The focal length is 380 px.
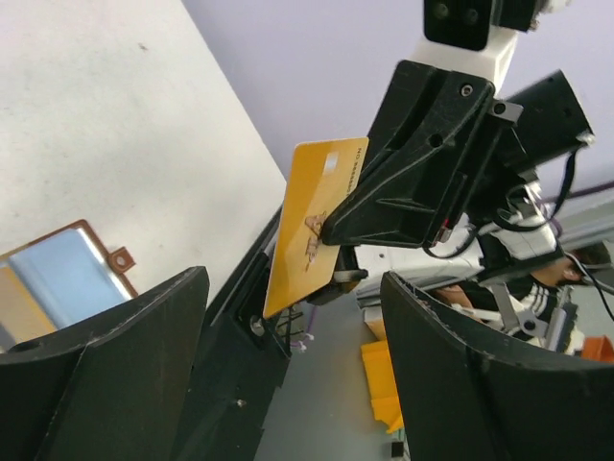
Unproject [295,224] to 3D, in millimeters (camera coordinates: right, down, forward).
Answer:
(-4, -5, 163)

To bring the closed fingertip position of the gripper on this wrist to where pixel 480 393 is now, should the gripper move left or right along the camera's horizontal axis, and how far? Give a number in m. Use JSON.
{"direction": "right", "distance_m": 0.035}

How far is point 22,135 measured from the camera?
33.4 cm

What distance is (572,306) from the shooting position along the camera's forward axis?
0.613 metres

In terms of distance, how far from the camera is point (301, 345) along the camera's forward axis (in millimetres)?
598

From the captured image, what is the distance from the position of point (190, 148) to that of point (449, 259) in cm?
39.5

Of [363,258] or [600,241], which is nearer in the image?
[363,258]

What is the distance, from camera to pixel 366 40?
64.5cm

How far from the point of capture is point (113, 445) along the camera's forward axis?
0.081 meters

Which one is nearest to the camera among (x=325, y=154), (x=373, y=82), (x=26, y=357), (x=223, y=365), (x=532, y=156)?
(x=26, y=357)

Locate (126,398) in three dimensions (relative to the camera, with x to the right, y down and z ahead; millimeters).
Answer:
(-41, 37, 85)

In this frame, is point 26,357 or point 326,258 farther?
point 326,258

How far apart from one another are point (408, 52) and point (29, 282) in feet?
2.066

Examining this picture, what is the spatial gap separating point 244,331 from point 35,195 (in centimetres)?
28.4

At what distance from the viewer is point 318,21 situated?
64.6cm

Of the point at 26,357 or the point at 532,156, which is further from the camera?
the point at 532,156

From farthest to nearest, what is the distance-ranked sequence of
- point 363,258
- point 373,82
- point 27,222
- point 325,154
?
point 373,82
point 363,258
point 27,222
point 325,154

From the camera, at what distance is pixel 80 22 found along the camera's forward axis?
1.426ft

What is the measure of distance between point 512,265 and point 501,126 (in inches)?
14.98

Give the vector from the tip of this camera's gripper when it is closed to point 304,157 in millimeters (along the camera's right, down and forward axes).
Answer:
(5, -47, -2)

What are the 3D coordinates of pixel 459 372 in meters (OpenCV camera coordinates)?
(0.030, 0.026, 0.072)

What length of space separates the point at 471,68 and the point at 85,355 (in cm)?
23.3

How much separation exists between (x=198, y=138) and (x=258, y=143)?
0.179 meters

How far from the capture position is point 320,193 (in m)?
0.168

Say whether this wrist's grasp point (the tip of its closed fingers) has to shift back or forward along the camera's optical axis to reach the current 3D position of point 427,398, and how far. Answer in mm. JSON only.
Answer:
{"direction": "back", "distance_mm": 59}

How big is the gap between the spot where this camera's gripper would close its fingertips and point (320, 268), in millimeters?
48

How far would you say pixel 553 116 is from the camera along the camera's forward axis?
25.1 centimetres
